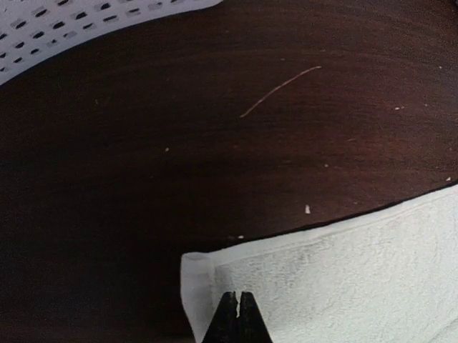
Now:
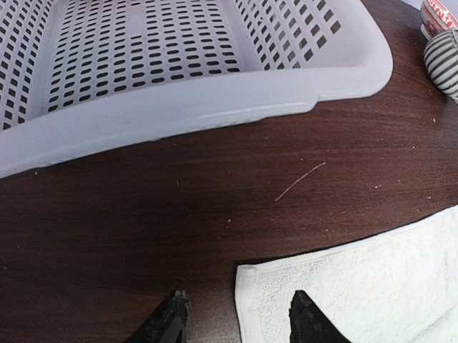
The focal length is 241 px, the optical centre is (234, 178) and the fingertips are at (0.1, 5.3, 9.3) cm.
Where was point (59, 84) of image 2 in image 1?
out of view
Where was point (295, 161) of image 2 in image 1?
[273, 61]
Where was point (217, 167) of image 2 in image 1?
[151, 74]
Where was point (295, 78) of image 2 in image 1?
out of view
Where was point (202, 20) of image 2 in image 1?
out of view
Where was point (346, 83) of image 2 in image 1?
out of view
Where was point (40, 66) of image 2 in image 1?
out of view
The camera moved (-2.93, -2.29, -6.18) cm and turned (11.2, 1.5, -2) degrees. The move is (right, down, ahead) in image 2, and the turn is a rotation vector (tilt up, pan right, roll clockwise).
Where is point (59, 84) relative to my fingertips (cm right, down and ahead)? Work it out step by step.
Same point in image 1: out of view, so can't triangulate
Depth ≈ 16.3 cm
Right of the camera ≈ -15.5 cm
Down from the camera ≈ -8.3 cm
From the fingertips = (right, down, depth) − fingertips = (-15.5, -8.3, 16.3) − (0.1, 5.3, 9.3) = (-15.6, -13.6, 7.0) cm
Would the fingertips close on that exact spot? no
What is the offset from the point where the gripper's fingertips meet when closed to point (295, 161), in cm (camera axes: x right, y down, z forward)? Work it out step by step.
Same point in image 1: (273, 61)
Lens distortion: too large to triangulate
Depth ≈ 18.5 cm
Right of the camera ≈ 4.8 cm
Down from the camera ≈ -1.4 cm
From the fingertips = (right, down, depth) − fingertips = (4.8, -1.4, 18.5) − (0.1, 5.3, 9.3) = (4.7, -6.7, 9.2) cm
Would the fingertips close on that exact spot? no
